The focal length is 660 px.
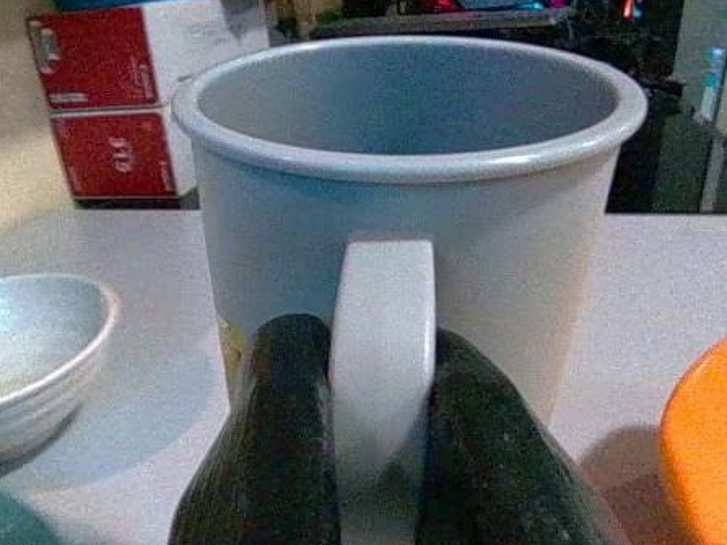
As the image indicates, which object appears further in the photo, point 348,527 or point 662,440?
point 662,440

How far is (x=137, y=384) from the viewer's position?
1.235 feet

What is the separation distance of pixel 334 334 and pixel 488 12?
98.5 centimetres

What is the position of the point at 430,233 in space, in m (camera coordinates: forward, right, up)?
(0.094, 0.009, 0.005)

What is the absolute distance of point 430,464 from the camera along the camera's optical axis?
0.072 m

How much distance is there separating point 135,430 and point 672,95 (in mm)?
811

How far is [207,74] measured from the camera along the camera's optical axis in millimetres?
131

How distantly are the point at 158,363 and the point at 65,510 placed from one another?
0.121 meters

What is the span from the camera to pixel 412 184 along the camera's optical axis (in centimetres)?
9.0

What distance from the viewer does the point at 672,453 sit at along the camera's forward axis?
227 millimetres

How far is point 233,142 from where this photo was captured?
0.322ft

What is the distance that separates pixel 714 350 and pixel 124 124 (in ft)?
2.052

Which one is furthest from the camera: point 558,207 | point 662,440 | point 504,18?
point 504,18

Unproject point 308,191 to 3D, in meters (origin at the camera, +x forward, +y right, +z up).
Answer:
(0.094, -0.008, 0.011)

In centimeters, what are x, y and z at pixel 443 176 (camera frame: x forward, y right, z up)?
(8.8, 1.0, 1.2)

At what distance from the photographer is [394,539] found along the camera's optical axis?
0.078m

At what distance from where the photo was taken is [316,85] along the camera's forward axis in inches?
6.05

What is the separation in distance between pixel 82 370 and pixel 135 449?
51mm

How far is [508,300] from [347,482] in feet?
0.146

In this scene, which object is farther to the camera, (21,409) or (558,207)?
(21,409)

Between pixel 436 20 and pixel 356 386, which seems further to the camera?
pixel 436 20

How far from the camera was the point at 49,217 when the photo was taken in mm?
705

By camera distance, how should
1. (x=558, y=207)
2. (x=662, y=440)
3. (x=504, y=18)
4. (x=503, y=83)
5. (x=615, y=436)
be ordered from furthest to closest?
(x=504, y=18)
(x=615, y=436)
(x=662, y=440)
(x=503, y=83)
(x=558, y=207)
